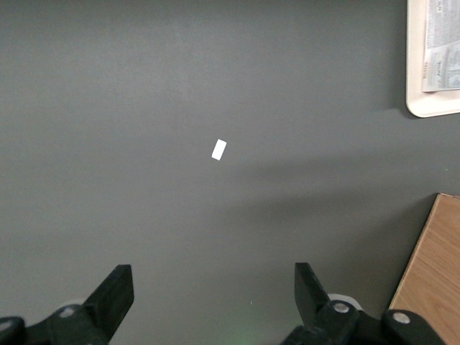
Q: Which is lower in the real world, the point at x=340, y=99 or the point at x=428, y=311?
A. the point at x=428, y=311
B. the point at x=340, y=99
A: B
